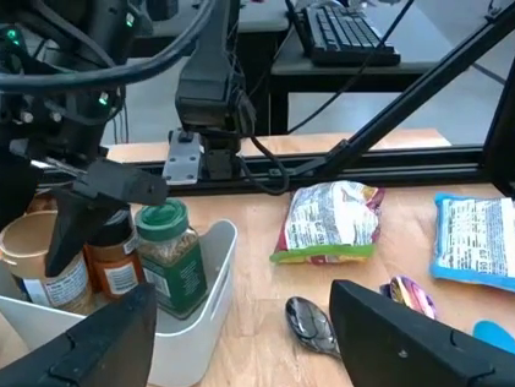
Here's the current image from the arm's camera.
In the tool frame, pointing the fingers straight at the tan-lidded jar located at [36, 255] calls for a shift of 13.5 cm left and 6.6 cm down.
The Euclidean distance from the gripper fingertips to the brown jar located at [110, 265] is 25.9 cm.
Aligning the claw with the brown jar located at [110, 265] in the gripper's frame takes 9.3 cm left and 9.8 cm down.
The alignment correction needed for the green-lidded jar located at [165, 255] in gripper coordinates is 4.2 cm left and 8.0 cm down.
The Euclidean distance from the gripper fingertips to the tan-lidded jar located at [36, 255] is 22.8 cm.
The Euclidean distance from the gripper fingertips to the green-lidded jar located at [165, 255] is 22.3 cm.
